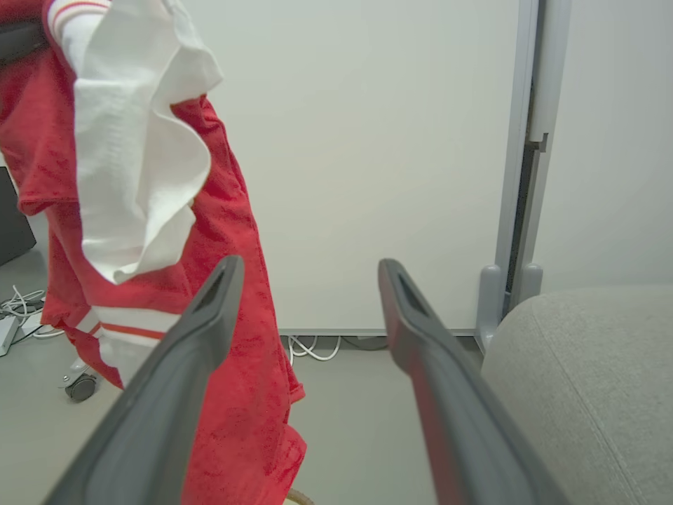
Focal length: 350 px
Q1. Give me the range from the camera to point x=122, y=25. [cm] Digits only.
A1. 9.8

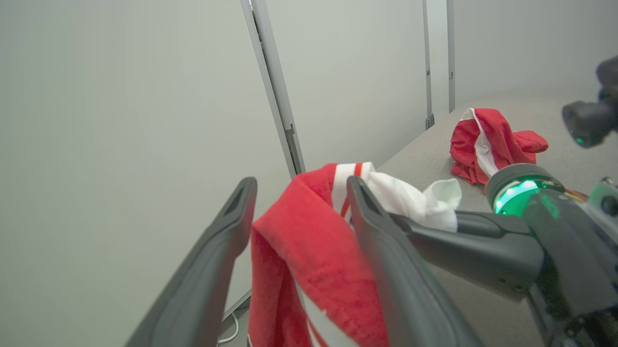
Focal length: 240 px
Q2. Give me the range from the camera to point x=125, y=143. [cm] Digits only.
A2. 47.0

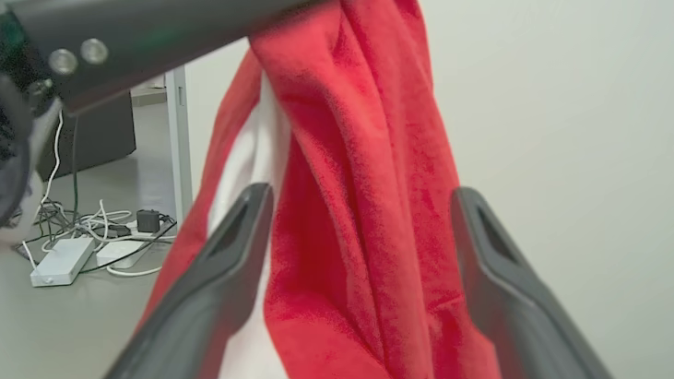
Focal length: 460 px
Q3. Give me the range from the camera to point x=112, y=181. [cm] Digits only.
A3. 187.1

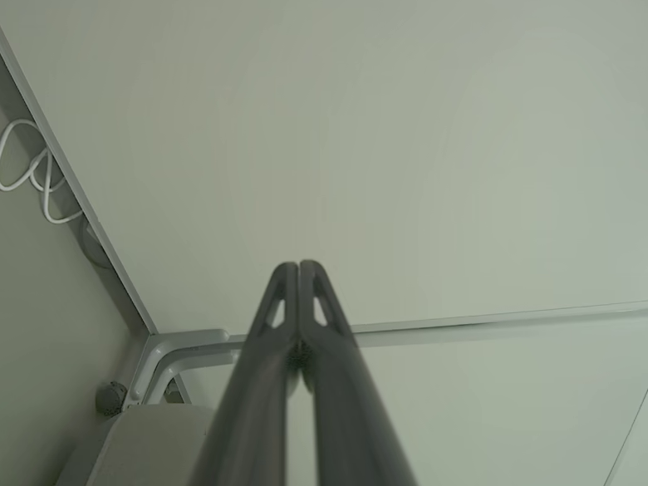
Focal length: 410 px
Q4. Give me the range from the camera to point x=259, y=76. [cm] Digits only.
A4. 59.4

